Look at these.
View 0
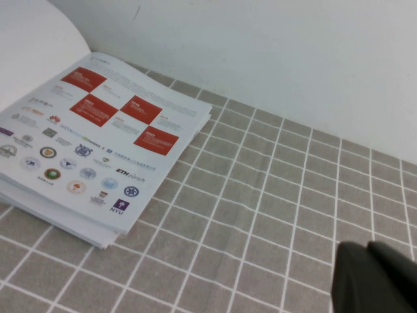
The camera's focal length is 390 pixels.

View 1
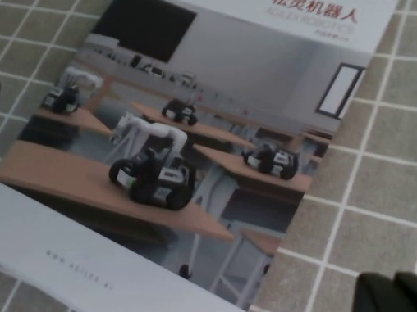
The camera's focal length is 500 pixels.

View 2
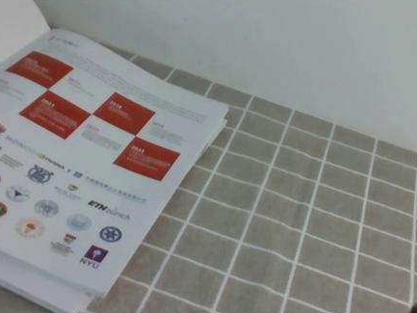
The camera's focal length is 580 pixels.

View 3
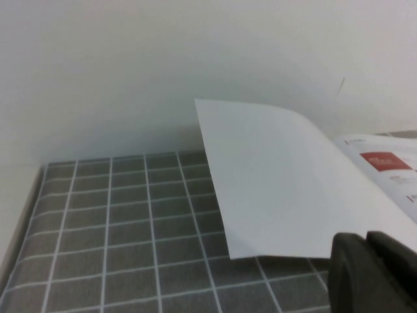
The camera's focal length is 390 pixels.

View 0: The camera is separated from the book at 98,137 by 47.9 cm.
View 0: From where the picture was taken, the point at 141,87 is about 57.9 cm away.
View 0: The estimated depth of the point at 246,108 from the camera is 62.2 cm.
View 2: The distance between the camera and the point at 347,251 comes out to 48.5 cm.
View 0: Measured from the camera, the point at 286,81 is 59.3 cm away.
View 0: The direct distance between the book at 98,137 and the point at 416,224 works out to 41.8 cm.
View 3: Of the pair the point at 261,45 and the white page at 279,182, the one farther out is the point at 261,45.
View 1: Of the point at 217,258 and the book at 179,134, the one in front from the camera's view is the point at 217,258.
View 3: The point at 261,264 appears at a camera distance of 37.8 cm.
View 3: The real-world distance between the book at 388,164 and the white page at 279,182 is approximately 19.3 cm.
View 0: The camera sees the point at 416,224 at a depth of 51.5 cm.
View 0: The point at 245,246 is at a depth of 42.4 cm.
